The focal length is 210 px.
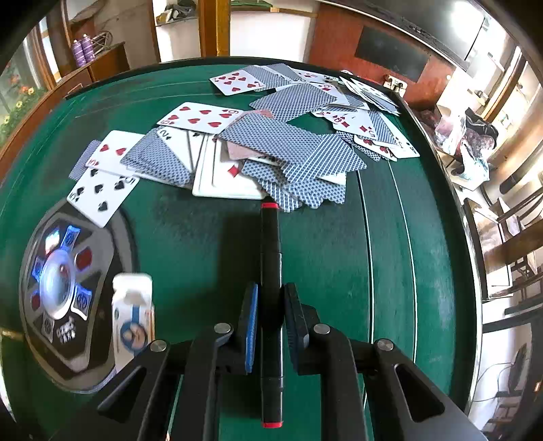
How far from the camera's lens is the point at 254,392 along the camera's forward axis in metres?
0.105

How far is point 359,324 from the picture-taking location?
0.128 m

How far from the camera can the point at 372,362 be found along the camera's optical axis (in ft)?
0.207

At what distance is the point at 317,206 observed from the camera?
0.533 feet

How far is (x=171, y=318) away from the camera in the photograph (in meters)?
0.120

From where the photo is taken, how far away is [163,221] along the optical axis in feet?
0.484

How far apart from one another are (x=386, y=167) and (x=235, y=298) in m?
0.199

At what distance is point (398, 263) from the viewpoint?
0.488ft

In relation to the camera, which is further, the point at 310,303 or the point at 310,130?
the point at 310,130

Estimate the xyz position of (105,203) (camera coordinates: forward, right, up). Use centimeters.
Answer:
(14.8, -15.0, 2.8)

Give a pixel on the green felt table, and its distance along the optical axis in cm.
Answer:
(190, 244), 14.2 cm

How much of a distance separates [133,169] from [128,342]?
6.04 inches

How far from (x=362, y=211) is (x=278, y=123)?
123 millimetres

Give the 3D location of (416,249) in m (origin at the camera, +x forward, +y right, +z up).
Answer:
(0.156, 0.136, -0.014)

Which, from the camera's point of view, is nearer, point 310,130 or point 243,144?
point 243,144

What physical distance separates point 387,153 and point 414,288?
0.509ft

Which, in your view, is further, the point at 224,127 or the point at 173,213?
the point at 224,127

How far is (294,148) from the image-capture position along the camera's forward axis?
0.181 meters
